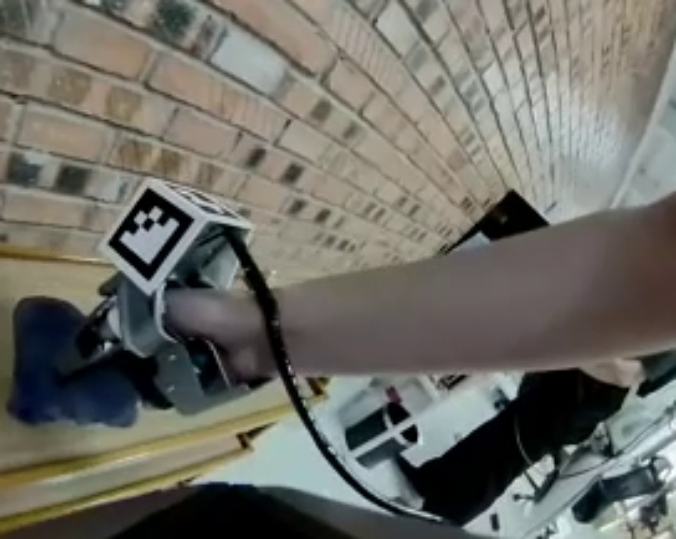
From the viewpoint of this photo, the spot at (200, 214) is 23 cm away.
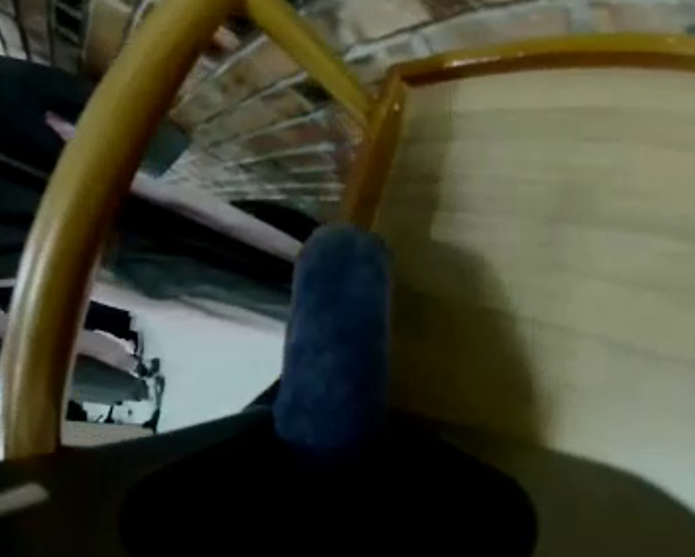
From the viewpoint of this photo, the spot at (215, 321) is 57 cm away.
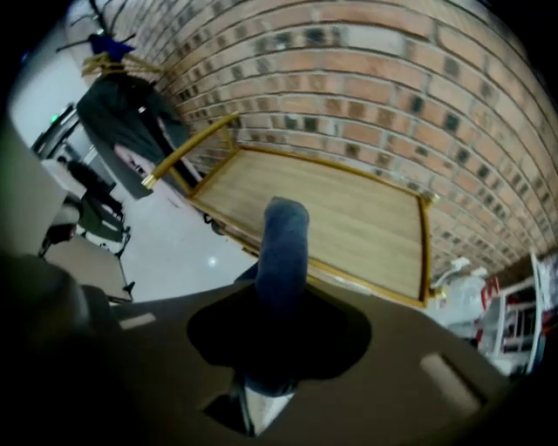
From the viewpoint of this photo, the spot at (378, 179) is 30 cm away.
